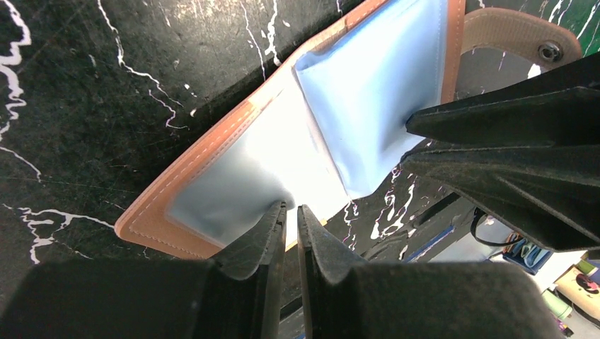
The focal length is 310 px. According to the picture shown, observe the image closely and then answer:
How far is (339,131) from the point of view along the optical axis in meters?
0.129

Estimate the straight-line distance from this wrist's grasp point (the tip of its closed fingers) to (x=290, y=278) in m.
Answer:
0.084

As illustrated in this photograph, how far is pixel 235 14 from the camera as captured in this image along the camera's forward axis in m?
0.087

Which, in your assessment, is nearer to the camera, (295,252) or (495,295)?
(495,295)

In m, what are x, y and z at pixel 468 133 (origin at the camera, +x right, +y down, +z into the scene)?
(0.084, -0.019, 0.147)

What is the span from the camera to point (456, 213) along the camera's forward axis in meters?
0.353

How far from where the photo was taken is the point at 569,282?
234.1cm

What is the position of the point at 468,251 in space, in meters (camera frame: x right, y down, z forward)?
(0.305, 0.139, 0.531)

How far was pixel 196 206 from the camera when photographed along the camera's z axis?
0.109m

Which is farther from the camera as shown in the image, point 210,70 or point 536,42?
point 536,42

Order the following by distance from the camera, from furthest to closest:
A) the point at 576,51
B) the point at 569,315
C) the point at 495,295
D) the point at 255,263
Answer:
the point at 569,315, the point at 576,51, the point at 255,263, the point at 495,295

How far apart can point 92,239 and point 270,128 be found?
0.242 feet

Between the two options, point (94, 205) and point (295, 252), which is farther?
point (295, 252)

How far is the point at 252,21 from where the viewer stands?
3.58 inches

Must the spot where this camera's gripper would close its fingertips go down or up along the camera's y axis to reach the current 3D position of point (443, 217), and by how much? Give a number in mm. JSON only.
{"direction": "down", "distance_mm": 31}

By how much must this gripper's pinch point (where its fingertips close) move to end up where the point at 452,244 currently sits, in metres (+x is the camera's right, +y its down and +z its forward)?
(0.224, 0.084, 0.277)

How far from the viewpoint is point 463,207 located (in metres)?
0.353

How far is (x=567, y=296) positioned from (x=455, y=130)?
3135mm

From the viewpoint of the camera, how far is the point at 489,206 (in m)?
0.143

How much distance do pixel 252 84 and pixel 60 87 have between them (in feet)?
0.176

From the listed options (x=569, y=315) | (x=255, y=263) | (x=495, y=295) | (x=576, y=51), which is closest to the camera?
(x=495, y=295)

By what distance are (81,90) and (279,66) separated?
0.193ft

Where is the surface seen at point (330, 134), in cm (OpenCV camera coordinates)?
(1.5, -1.6, 13.0)

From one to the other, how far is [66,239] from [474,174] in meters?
0.155

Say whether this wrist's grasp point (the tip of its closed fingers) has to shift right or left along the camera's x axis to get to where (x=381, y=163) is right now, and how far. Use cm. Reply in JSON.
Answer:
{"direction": "right", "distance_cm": 4.8}

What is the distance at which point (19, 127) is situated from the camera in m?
0.075

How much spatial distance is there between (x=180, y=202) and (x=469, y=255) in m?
0.592
